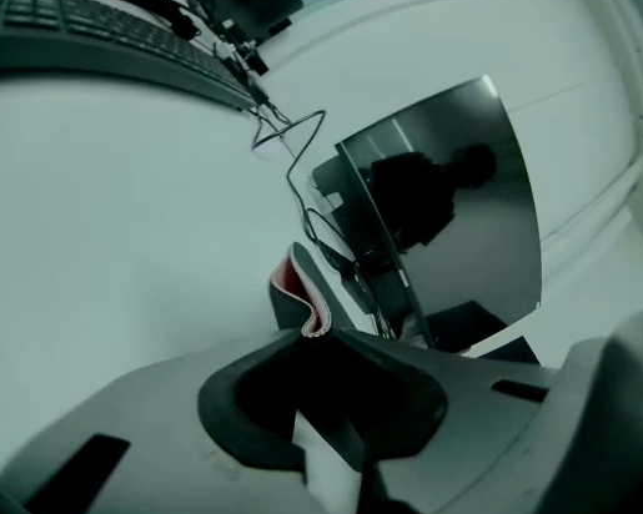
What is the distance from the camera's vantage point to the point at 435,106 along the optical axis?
257 mm

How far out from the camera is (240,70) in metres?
0.243

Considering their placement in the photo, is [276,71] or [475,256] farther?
[276,71]

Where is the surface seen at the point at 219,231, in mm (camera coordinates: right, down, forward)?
(-78, -19, 132)

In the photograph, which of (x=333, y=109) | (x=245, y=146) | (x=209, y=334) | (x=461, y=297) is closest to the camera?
(x=209, y=334)

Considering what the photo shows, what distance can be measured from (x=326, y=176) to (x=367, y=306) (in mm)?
319

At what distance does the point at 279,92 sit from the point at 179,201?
23.10 inches

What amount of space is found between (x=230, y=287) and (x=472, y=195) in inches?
16.85

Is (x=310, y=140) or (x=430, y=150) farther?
(x=310, y=140)

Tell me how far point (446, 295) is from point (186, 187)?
49.6 centimetres

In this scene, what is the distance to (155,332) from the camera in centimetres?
6.8

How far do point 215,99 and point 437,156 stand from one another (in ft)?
1.234

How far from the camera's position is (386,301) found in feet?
1.761

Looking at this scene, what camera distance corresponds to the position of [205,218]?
0.401 feet

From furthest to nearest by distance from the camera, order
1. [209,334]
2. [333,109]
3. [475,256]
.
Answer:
[333,109], [475,256], [209,334]

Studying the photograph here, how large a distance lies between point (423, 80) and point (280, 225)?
619 millimetres

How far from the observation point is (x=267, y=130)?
32.8 centimetres

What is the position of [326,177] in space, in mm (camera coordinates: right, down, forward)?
(13, -193, 435)

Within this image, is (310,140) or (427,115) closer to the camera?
(427,115)

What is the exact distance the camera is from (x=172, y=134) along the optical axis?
0.358 ft

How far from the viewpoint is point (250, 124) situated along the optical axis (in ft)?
0.858

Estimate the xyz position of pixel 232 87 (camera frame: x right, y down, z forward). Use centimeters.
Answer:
(-12.5, -23.8, 19.1)

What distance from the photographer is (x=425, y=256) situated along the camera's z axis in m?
0.369
